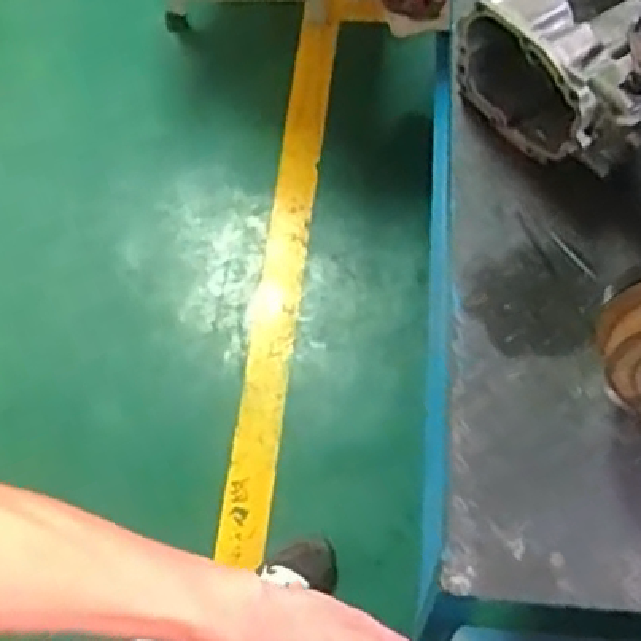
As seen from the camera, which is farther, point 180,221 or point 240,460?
point 180,221

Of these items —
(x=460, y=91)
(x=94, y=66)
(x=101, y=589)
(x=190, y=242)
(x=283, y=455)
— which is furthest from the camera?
(x=94, y=66)

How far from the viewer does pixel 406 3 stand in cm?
173.7

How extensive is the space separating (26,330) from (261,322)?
493mm

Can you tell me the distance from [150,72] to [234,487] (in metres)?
1.01

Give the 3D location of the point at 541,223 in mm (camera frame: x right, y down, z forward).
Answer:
(247, -108, 1000)

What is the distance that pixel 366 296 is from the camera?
5.726ft

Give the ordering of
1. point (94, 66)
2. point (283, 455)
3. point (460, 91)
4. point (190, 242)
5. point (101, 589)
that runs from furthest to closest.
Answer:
point (94, 66) > point (190, 242) > point (283, 455) > point (460, 91) > point (101, 589)

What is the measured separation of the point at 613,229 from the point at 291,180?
40.96 inches

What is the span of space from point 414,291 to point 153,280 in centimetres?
54.6

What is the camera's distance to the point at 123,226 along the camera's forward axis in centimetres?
191.3

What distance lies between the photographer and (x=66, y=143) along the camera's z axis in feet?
6.57

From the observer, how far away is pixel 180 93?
2.04 meters

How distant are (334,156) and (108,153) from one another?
1.702 feet

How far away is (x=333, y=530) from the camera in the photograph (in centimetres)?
154.1

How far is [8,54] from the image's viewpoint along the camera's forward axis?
211.2 centimetres

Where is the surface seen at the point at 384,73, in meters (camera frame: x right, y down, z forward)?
(0.144, -0.558, 2.034)

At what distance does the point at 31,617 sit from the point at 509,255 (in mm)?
688

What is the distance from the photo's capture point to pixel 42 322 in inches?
71.70

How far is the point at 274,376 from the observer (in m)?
1.72

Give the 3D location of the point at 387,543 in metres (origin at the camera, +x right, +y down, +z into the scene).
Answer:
(0.115, 0.384, 1.515)

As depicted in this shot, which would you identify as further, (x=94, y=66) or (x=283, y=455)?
(x=94, y=66)

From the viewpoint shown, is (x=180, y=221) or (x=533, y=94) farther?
(x=180, y=221)
